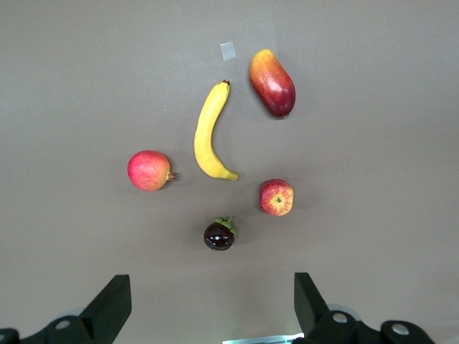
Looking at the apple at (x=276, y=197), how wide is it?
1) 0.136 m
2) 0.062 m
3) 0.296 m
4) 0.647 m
2
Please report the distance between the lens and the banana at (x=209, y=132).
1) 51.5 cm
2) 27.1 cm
1
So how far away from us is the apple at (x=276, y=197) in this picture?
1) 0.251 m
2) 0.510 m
2
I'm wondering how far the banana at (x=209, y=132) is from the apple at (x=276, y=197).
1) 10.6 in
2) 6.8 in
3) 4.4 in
2
